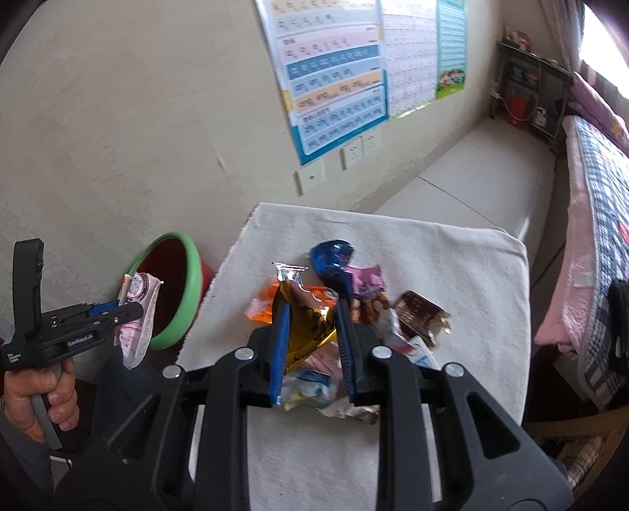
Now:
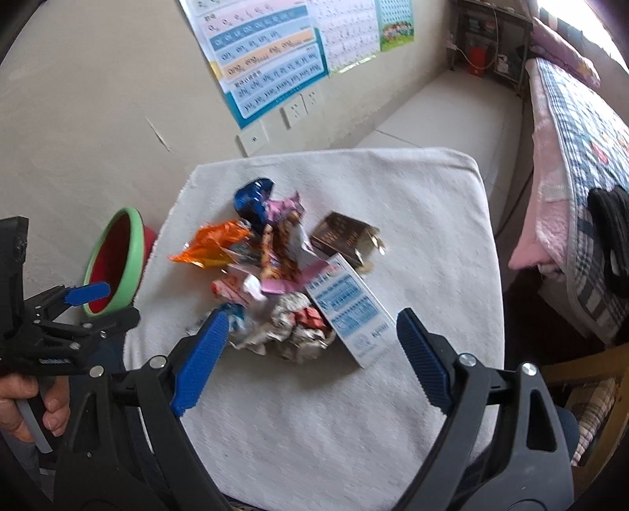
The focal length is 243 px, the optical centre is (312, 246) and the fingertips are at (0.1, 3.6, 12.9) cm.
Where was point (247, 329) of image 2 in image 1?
[331, 395]
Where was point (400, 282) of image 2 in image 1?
[456, 358]
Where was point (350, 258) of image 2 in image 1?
[424, 337]
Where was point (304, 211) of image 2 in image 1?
[385, 286]
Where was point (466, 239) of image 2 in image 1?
[510, 323]
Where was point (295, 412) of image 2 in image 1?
[357, 461]
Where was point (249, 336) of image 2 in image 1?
[333, 402]
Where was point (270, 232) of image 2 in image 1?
[358, 308]
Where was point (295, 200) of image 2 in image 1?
[378, 274]
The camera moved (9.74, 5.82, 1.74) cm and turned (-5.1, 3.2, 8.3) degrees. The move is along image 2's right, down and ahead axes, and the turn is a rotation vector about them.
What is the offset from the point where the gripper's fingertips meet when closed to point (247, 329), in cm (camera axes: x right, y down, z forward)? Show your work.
Match in image 1: (331, 395)
Lens distortion: too large to triangulate
Depth by eye: about 23.7 cm
Right of the camera: about -6.8 cm
Down from the camera: about 8.7 cm
From the fingertips = (right, down, depth) - fingertips = (-6.8, 8.7, 23.7) - (0.1, 3.6, 12.9) = (-6.9, 5.1, 10.8) cm
Would the fingertips close on that exact spot? no
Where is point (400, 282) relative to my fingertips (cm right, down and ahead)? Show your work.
Match in image 1: (456, 358)
Lens distortion: too large to triangulate
Depth by eye: about 26.3 cm
Right of the camera: about 10.0 cm
Down from the camera: about 4.1 cm
From the fingertips = (right, down, depth) - fingertips = (10.0, 4.1, 26.3) - (0.1, 3.6, 12.9) = (9.9, 0.5, 13.4) cm
Would the fingertips close on that exact spot? no
